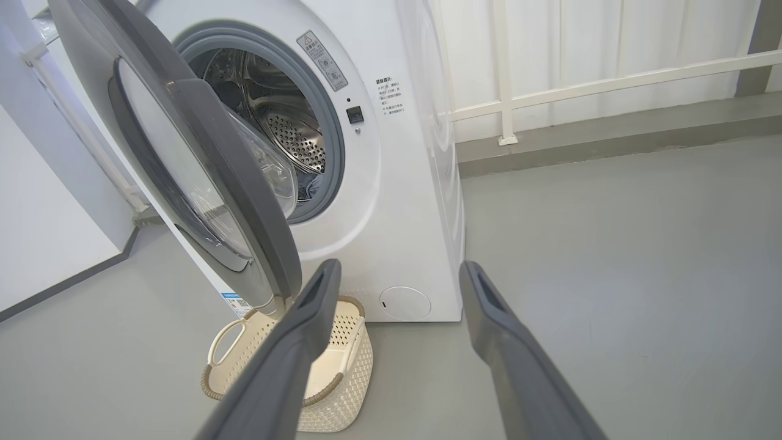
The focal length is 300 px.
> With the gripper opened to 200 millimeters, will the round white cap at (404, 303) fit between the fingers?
Yes
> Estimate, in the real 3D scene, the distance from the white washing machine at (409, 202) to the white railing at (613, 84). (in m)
About 0.955 meters, straight-line.
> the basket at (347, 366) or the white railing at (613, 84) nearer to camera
That's the basket.
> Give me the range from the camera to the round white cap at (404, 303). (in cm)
Somewhere near 59.0 centimeters.
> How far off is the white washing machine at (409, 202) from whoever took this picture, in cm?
It's roughly 46.6 centimeters from the lens.
